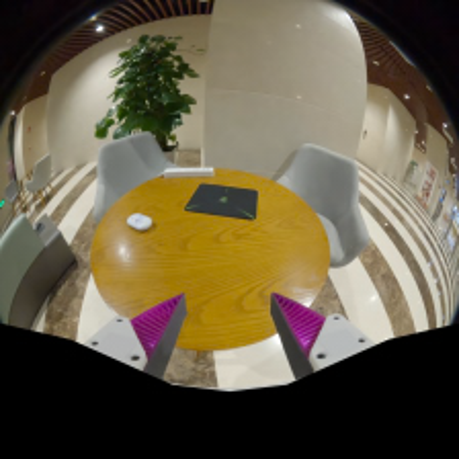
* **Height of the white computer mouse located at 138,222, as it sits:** 24 mm
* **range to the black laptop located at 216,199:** 661 mm
